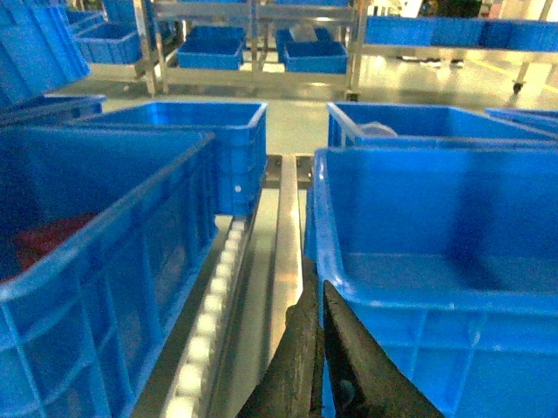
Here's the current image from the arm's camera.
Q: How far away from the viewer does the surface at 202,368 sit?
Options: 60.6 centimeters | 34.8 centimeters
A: 34.8 centimeters
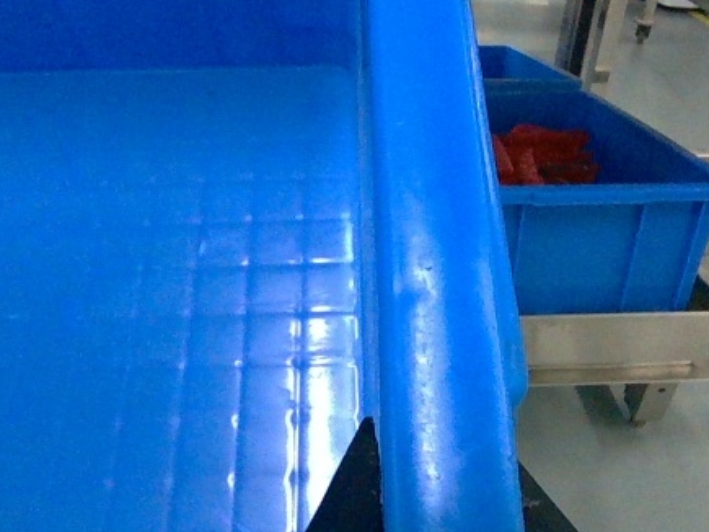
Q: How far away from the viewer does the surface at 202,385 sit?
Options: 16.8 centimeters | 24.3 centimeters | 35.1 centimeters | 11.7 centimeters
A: 24.3 centimeters
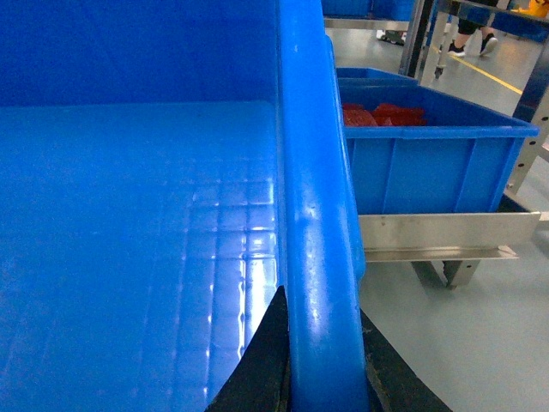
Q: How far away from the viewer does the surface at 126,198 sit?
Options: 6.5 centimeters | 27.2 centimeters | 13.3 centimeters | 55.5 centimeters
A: 27.2 centimeters
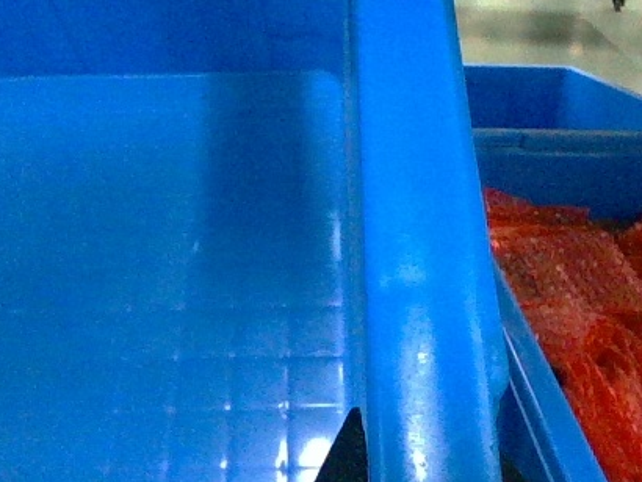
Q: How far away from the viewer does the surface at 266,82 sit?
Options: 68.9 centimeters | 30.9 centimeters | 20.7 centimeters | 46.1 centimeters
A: 30.9 centimeters
